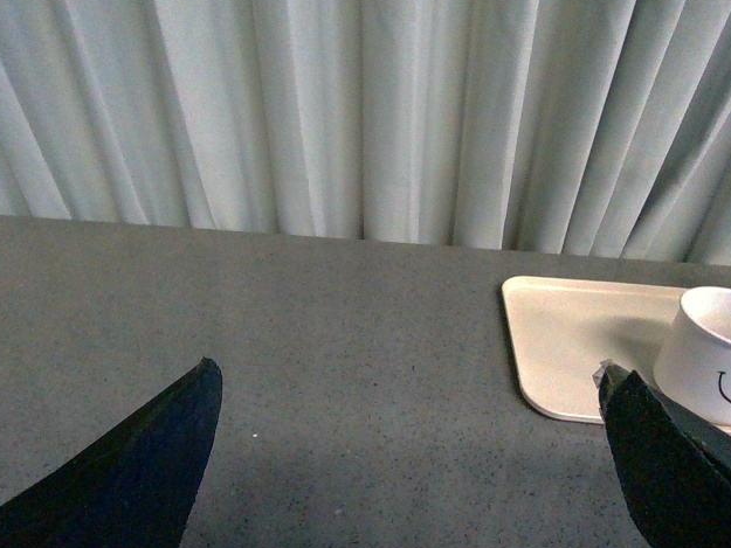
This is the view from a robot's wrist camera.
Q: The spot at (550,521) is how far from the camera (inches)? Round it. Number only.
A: 13
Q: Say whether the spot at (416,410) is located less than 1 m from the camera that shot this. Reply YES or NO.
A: YES
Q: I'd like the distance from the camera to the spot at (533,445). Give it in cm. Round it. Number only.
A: 38
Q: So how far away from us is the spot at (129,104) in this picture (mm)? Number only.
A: 637
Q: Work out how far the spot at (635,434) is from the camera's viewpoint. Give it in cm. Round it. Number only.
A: 9
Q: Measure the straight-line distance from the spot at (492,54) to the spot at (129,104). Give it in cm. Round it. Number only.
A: 48
